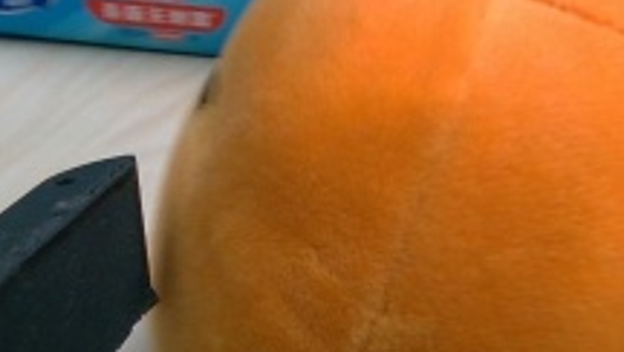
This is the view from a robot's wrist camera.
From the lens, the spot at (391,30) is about 70 millimetres away.
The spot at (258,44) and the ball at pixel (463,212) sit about 34 millimetres from each other.
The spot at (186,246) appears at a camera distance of 88 millimetres.
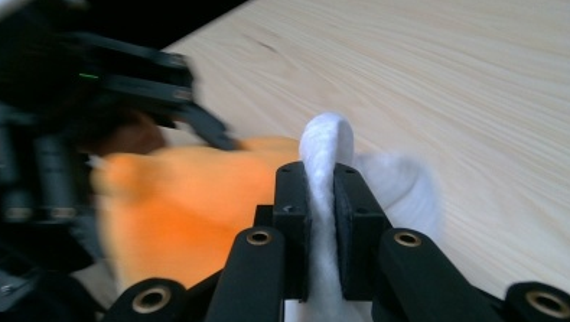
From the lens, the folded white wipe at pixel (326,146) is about 104 millimetres away.
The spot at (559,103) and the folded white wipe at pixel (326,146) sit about 233 millimetres from each other.
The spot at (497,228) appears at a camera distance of 187 millimetres.
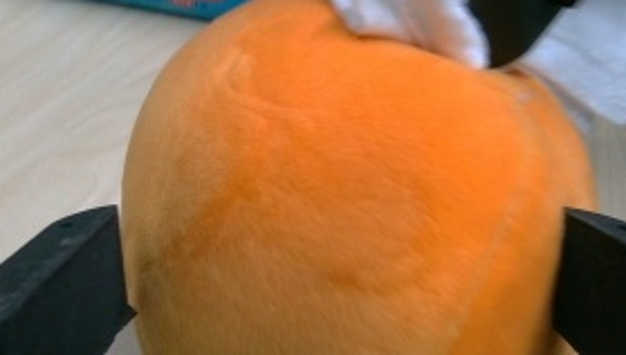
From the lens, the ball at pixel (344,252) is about 83 millimetres away.
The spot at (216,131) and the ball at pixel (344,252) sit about 31 millimetres from each other.
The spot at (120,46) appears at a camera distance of 260 millimetres.
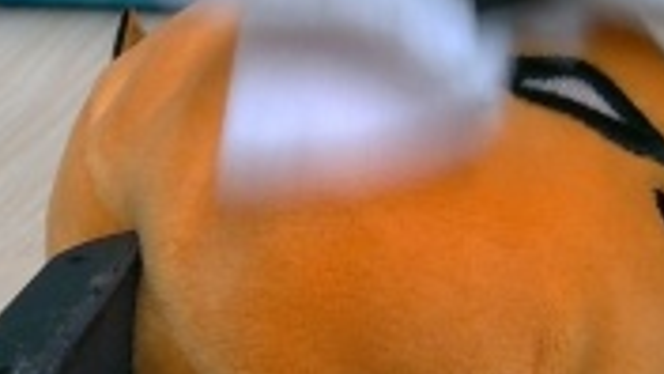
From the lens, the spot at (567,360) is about 71 millimetres away.
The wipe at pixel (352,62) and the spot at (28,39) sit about 244 millimetres from each other.
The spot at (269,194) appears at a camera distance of 78 millimetres.
